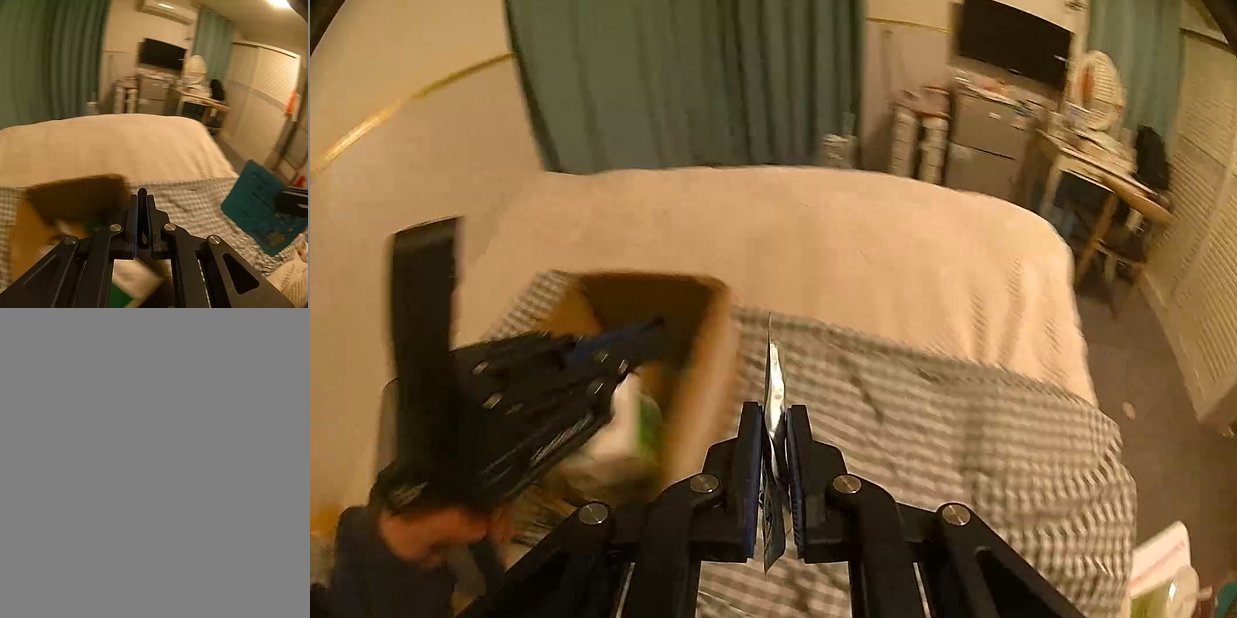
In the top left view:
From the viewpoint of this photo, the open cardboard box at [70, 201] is 0.3m away.
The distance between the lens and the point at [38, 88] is 1.4m.
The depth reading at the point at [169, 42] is 1.8m.
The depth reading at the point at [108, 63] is 1.8m.
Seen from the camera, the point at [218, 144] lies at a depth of 2.3m.
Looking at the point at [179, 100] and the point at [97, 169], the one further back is the point at [179, 100].
